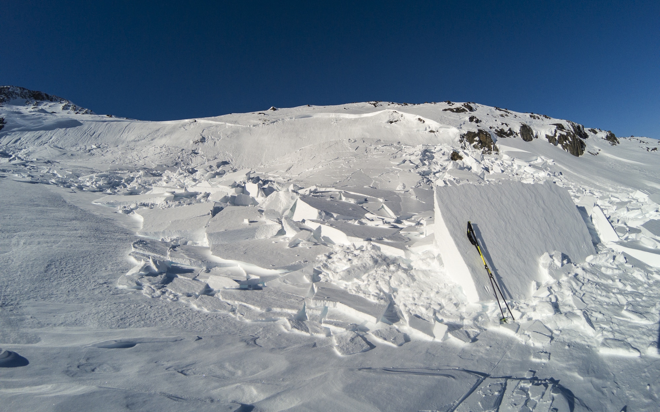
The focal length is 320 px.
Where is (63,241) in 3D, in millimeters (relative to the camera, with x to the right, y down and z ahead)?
(-3786, 500, 4551)

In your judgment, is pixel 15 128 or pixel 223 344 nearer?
pixel 223 344

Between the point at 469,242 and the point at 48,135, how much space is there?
20.6 m

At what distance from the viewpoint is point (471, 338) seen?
9.06 ft

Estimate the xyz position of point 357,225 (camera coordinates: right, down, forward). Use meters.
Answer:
(0.45, 0.32, 5.27)

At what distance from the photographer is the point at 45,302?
3125 mm

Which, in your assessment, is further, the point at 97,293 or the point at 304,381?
the point at 97,293

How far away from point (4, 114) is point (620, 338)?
25.8m

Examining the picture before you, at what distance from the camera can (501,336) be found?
2.79 metres

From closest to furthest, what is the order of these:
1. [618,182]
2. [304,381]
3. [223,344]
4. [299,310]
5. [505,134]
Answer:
[304,381], [223,344], [299,310], [618,182], [505,134]

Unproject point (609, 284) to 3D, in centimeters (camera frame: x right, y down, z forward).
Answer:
(294, 83, 336)

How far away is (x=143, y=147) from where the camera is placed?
1623 centimetres

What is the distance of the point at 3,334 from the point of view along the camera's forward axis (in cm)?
253

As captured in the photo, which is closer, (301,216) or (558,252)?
(558,252)

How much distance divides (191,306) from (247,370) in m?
1.27

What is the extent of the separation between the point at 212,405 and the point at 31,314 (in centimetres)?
218

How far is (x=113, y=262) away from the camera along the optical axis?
4223 millimetres

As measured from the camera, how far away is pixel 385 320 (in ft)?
10.0

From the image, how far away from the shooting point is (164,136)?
57.3ft

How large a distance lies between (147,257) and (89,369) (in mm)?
2297

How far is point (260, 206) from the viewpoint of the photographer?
6.42 metres

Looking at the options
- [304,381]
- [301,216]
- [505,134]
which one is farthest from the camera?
[505,134]

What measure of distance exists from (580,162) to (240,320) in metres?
16.8
